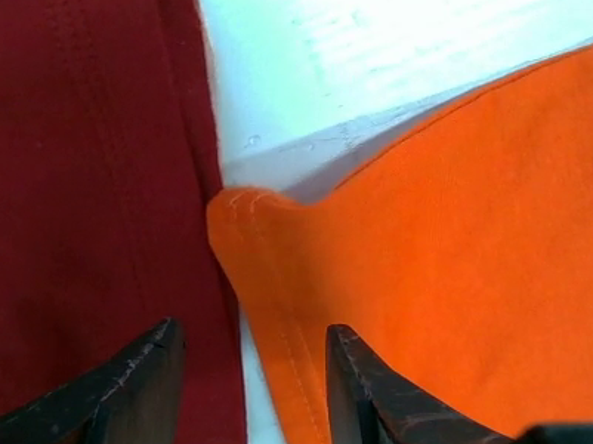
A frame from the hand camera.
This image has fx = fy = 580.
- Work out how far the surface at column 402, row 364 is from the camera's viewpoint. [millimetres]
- 184 mm
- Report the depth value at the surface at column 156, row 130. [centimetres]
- 15.7 cm
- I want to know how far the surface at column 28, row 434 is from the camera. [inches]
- 2.9 in
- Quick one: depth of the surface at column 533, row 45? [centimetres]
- 16.4 cm
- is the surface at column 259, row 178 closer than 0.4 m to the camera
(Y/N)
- Y
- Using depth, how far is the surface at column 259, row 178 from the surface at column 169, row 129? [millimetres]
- 28 mm
